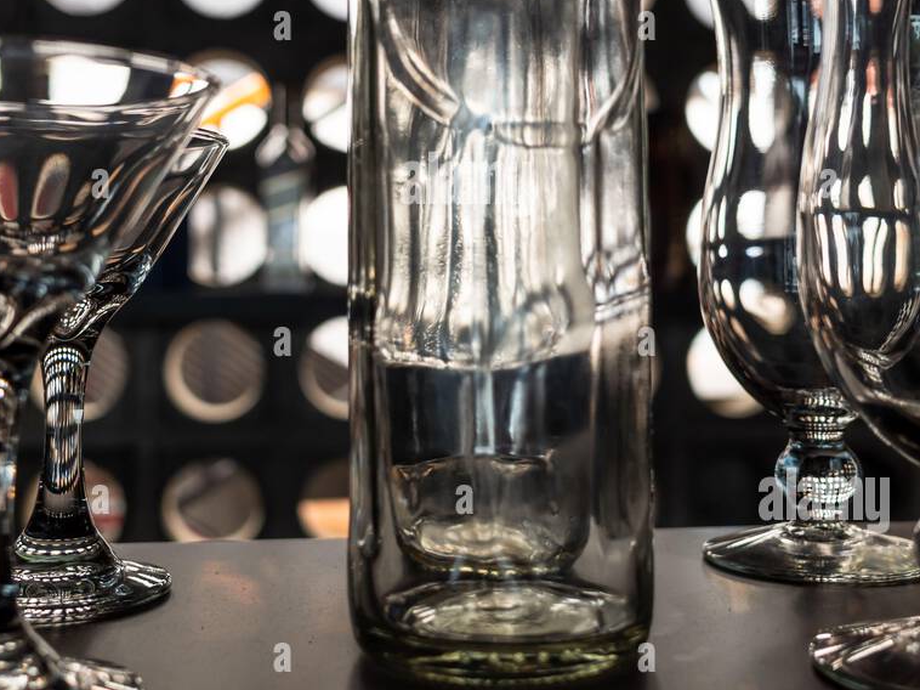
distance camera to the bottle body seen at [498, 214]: 463mm.
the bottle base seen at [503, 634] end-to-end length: 66mm.
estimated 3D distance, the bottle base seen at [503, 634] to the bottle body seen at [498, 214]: 102mm.
